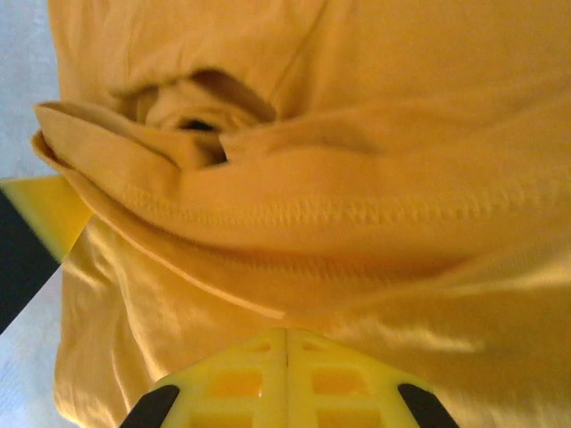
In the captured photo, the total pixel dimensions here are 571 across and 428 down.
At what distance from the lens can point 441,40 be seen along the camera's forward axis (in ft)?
0.315

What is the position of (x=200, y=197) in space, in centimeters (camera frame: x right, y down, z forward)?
(-2.7, -0.6, 11.9)

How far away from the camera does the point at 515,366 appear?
0.091m

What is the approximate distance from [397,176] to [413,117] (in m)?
0.020

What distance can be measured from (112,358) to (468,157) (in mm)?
191

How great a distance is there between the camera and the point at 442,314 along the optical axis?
10.0cm

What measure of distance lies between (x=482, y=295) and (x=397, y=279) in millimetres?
23

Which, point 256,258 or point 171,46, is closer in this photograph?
point 256,258

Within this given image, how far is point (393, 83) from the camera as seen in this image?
110mm

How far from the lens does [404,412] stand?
5.9cm

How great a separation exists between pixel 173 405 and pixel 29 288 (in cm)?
10.1

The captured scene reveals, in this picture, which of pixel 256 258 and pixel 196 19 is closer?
pixel 256 258

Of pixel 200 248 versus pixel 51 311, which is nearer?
pixel 200 248

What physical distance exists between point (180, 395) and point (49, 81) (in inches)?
9.93

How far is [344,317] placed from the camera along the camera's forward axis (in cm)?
11.1

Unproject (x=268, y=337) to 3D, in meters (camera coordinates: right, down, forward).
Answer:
(-0.003, 0.030, 0.087)

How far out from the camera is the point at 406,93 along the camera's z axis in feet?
0.356

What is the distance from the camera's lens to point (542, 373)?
88 mm

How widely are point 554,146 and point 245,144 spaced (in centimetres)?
8.4

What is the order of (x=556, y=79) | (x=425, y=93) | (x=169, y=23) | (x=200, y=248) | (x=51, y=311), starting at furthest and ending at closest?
(x=51, y=311) → (x=169, y=23) → (x=200, y=248) → (x=425, y=93) → (x=556, y=79)

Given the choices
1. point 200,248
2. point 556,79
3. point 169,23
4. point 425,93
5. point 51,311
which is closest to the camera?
point 556,79

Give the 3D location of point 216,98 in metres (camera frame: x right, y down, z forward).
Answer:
(-0.024, -0.044, 0.131)

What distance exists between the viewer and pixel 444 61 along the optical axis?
9.7 cm
